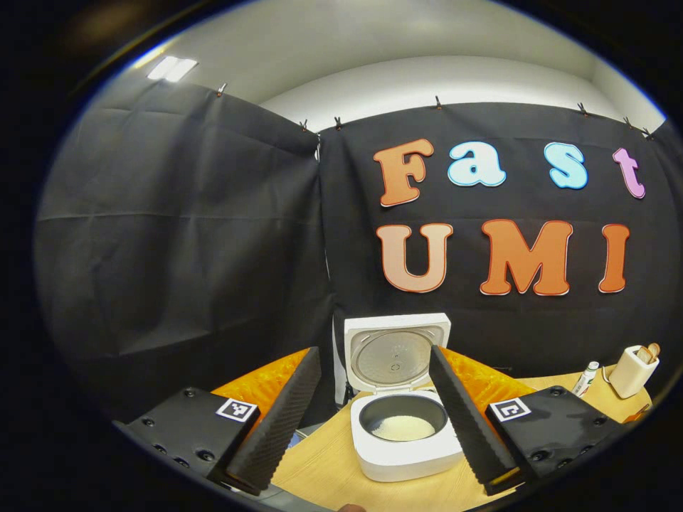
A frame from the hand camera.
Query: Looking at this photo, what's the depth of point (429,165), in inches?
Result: about 33.3 inches
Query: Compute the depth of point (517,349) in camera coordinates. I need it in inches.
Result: about 23.7 inches
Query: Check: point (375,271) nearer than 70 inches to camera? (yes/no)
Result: yes
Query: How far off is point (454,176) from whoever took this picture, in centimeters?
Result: about 78.5 centimeters
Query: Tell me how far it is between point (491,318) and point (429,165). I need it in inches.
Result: about 29.7 inches
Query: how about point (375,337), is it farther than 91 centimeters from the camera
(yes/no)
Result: no
